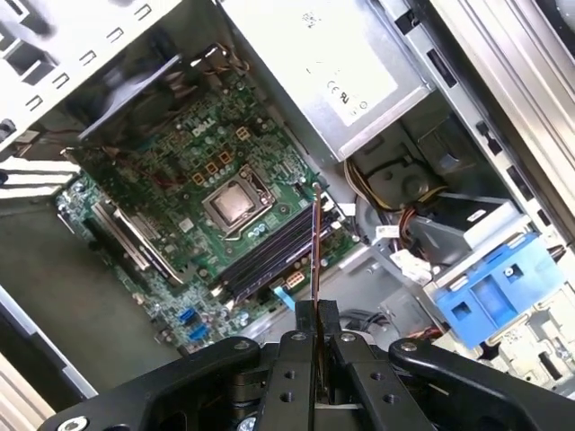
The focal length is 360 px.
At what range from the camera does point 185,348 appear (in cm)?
40.1

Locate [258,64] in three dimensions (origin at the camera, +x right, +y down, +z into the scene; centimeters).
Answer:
(-2.2, -11.3, 25.7)

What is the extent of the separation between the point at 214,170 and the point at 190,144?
0.126ft

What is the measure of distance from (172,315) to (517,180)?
0.35 m

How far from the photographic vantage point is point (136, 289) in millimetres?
395

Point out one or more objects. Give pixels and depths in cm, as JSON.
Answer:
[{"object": "blue plastic drive bracket", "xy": [485, 287], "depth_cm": 24.5}, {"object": "grey metal power supply box", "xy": [332, 64], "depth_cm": 23.1}]

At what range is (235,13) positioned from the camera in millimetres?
227

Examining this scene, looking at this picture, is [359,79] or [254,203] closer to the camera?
[359,79]

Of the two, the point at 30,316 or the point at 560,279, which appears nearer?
the point at 560,279

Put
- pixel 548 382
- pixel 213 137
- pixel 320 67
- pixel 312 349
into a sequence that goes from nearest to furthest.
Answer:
pixel 312 349 → pixel 320 67 → pixel 548 382 → pixel 213 137

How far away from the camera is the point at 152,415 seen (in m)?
0.08

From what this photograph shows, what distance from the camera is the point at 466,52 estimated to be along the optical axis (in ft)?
0.71

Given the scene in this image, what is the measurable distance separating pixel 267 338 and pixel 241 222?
13.6 cm

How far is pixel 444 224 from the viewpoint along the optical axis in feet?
0.93

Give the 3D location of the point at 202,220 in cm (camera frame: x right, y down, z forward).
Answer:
(-9.3, 0.1, 38.7)

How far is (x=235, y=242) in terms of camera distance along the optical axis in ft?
1.28

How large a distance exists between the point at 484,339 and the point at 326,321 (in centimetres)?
17.4

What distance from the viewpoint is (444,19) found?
8.38 inches
